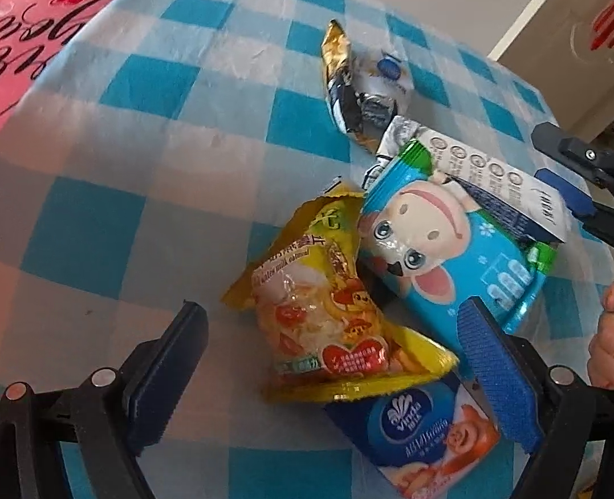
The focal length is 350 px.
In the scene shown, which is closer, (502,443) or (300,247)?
(300,247)

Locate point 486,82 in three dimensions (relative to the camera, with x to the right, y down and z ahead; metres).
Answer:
(0.226, -0.207, 0.364)

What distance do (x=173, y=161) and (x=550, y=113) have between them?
21.16 inches

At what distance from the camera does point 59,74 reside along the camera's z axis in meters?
0.17

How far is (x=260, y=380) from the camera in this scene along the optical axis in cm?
14.8

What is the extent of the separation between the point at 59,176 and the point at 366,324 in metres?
0.17

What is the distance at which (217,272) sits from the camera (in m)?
0.16

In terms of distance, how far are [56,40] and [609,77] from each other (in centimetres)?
184.0

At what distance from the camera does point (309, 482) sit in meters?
0.13

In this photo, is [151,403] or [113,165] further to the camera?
[113,165]

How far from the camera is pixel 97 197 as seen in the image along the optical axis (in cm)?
15.4

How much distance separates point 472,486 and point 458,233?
0.479 ft

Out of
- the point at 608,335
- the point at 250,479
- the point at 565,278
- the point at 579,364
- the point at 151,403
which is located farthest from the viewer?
the point at 565,278

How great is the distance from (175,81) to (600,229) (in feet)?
1.08

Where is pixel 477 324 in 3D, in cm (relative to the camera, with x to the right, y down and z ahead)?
(5.2, 2.5, 9.8)

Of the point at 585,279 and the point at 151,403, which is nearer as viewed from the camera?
the point at 151,403

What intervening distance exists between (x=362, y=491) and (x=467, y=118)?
32.3cm

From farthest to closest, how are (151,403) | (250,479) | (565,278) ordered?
(565,278) > (250,479) > (151,403)

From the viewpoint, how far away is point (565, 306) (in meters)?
0.24

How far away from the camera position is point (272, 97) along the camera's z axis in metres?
0.22

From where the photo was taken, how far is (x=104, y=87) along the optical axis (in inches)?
7.10

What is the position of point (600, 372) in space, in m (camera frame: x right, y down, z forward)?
(0.193, 0.091, 0.163)

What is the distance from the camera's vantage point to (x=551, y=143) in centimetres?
15.3
